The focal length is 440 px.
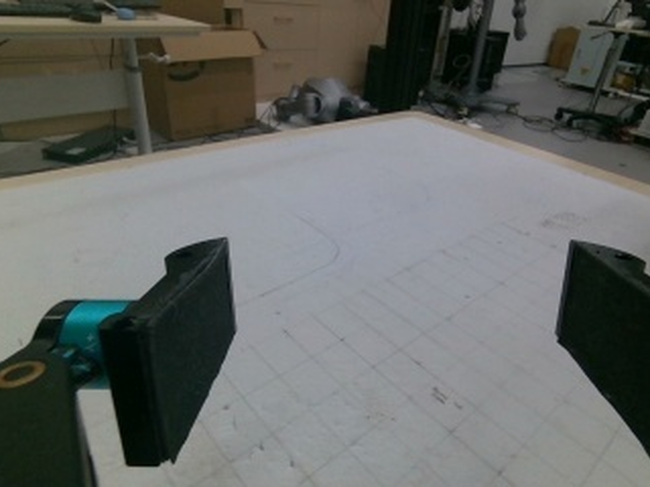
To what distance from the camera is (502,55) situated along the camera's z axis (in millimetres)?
3858

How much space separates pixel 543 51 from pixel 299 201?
5754mm

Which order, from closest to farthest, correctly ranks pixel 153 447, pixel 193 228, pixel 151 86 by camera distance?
pixel 153 447 < pixel 193 228 < pixel 151 86

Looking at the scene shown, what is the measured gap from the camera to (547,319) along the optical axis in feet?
0.828

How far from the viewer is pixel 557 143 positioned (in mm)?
2826

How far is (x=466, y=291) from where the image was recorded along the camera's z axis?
0.274 metres

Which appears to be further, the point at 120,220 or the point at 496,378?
the point at 120,220

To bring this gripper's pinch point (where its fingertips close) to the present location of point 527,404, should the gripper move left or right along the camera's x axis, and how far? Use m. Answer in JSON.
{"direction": "right", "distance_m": 0.078}

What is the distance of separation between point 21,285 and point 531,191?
1.357ft

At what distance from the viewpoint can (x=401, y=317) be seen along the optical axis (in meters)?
0.250

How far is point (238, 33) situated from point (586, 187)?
2.238 m

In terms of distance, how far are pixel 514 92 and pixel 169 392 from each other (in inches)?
186.37

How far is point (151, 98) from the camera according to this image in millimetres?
2355

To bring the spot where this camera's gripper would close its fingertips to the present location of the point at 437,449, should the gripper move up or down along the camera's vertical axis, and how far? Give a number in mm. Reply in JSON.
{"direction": "down", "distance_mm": 78}

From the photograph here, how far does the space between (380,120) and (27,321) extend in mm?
496

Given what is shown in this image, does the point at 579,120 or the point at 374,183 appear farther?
the point at 579,120

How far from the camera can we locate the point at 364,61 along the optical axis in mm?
3369

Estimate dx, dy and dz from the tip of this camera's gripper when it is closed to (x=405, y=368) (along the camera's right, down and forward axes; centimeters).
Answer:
(2.3, 5.5, 10.4)

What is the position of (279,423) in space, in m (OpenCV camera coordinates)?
(-0.019, 0.076, 0.188)

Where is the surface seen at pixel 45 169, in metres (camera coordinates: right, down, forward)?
(-1.197, -0.320, 1.969)

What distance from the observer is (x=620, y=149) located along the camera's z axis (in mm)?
2799

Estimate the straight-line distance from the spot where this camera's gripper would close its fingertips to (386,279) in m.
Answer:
0.172

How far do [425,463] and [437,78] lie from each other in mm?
4224

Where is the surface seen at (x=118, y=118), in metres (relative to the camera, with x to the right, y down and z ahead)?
(-1.050, -0.640, 2.320)

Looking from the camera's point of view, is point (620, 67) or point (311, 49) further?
point (620, 67)

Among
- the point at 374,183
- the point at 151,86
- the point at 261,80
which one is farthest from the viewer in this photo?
the point at 261,80

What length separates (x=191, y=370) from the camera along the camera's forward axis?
8.0cm
